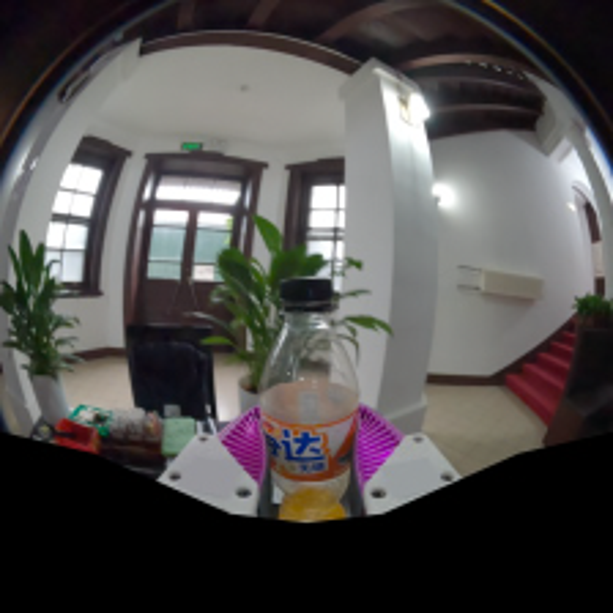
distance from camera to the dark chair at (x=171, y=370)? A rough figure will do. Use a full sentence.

The camera is separated from the dark chair at (x=171, y=370) by 33 in.

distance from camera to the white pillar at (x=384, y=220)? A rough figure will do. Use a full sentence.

The camera is separated from the white pillar at (x=384, y=220) by 44 in.

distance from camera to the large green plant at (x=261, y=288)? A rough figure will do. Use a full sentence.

The camera is separated from the large green plant at (x=261, y=288) by 23 in.

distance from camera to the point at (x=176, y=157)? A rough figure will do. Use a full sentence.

The camera is separated from the point at (x=176, y=157) by 102 in.

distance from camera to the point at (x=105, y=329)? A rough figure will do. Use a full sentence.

The camera is separated from the point at (x=105, y=329) by 100 in.

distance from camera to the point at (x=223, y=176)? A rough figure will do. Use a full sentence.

The camera is separated from the point at (x=223, y=176) by 132 in.

